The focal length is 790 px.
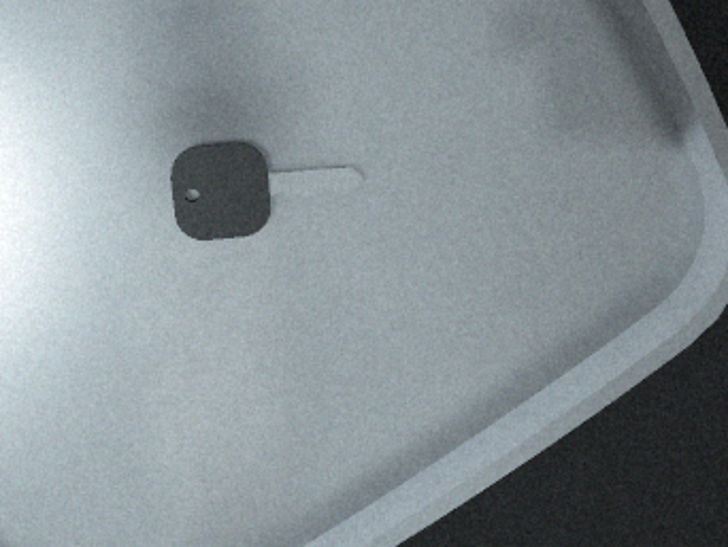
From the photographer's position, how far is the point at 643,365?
25.4cm

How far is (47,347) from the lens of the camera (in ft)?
0.750

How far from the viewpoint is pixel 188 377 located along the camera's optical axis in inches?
9.52

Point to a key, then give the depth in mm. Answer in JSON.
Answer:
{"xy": [241, 188], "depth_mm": 222}

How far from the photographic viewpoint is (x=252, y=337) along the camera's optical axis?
0.792 feet

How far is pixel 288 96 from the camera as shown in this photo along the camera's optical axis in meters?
0.218

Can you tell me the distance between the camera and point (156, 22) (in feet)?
0.668

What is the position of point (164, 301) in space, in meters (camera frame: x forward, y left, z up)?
(0.231, 0.059, -0.008)

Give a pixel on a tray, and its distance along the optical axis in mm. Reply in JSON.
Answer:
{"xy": [24, 128], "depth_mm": 205}

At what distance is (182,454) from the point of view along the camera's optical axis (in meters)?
0.251

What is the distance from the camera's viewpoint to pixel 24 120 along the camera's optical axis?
0.204 metres
